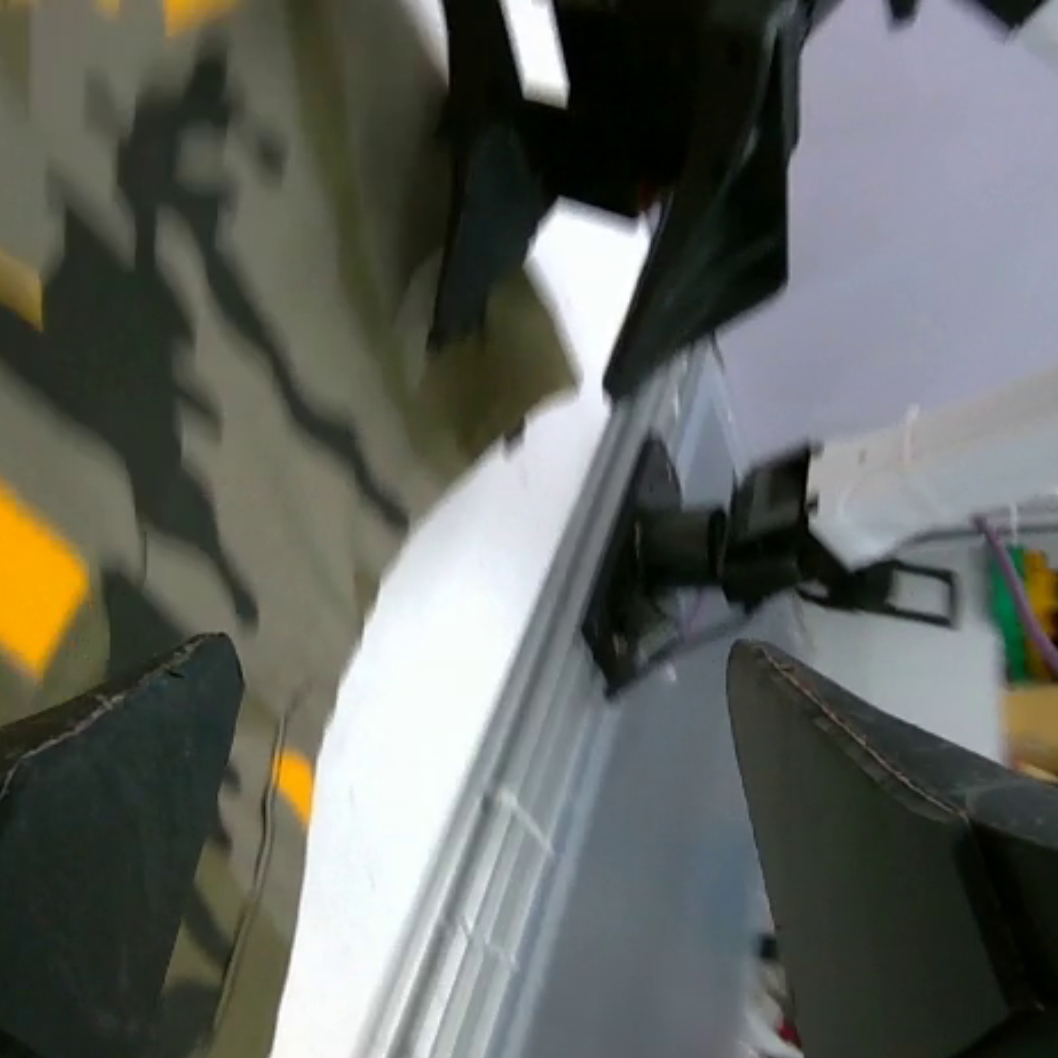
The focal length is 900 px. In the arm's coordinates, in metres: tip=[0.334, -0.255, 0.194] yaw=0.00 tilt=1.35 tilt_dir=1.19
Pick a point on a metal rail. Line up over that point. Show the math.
Metal rail: pixel (530, 779)
Going straight down, the gripper lands at: (34, 692)
Error right in the image ~ 0.327 m
Error up in the image ~ -0.018 m
Image right, in the arm's axes = (cos(yaw), sin(yaw)) = (cos(0.00), sin(0.00)) = (1.000, 0.000)
Image up, in the arm's axes = (-sin(yaw), cos(yaw)) = (0.000, 1.000)
Move = error right * image right + error up * image up = 0.327 * (1.000, 0.000) + (-0.018) * (0.000, 1.000) = (0.327, -0.018) m
New position = tip + move = (0.334, -0.255) + (0.327, -0.018) = (0.661, -0.273) m
Length of the move = sqrt(0.327**2 + (-0.018)**2) = 0.327 m
Lined up before the move (within 0.02 m)? 0.327 >= 0.02, so no
